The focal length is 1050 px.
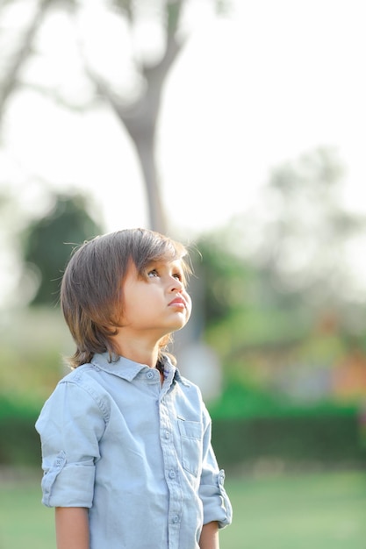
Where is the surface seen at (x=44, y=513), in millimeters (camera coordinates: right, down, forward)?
(-1562, 2694, 11844)

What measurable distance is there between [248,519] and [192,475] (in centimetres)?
897

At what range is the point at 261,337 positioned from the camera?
1364 inches

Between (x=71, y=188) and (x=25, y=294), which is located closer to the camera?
(x=71, y=188)

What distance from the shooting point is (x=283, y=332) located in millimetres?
35625

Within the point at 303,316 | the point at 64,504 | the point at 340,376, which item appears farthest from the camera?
the point at 303,316

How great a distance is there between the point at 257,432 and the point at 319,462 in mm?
1062

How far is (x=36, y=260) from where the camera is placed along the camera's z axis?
50.1ft

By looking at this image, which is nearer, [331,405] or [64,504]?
[64,504]

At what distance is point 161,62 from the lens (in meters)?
10.7

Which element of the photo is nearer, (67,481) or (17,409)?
(67,481)

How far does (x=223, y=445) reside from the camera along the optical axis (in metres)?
15.2

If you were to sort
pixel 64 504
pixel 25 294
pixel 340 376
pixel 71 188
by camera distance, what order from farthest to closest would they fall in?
pixel 340 376, pixel 25 294, pixel 71 188, pixel 64 504

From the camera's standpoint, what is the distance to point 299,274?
3950 centimetres

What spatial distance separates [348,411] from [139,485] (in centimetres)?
1390

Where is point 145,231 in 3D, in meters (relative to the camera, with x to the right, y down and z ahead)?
(-0.08, -0.10, 2.37)

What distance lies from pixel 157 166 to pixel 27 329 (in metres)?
18.8

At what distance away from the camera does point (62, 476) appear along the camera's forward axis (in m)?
2.16

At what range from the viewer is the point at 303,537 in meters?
9.51

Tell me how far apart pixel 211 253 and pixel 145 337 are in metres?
22.0

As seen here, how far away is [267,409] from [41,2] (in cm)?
772

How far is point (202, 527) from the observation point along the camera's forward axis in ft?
7.86

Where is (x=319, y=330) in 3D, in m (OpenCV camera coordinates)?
(4.69, 1.91, 36.03)
